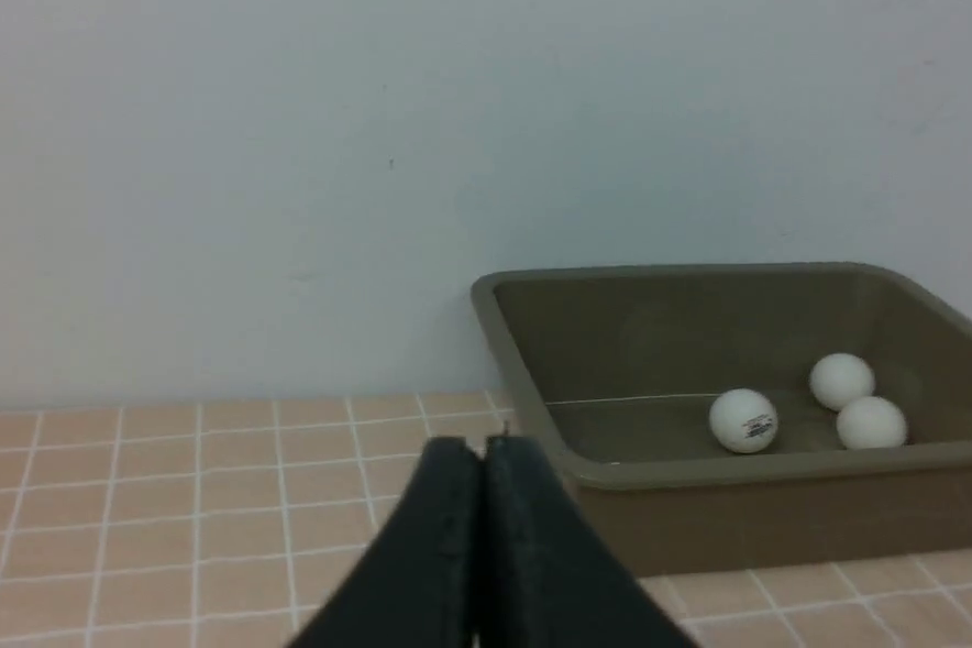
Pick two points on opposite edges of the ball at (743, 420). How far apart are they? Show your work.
Real size ≈ 4.0 cm
Edges: (709, 420), (777, 420)
Size in pixels = 777 - 709 = 68 px
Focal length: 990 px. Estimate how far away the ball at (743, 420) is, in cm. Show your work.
Depth = focal length · real size / size in pixels = 990 · 4.0 / 68 = 58.2 cm
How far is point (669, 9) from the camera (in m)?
0.60
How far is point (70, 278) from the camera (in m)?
0.62
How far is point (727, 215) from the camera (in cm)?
67.1
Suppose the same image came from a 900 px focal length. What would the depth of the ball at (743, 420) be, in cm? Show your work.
Depth = focal length · real size / size in pixels = 900 · 4.0 / 68 = 52.9 cm
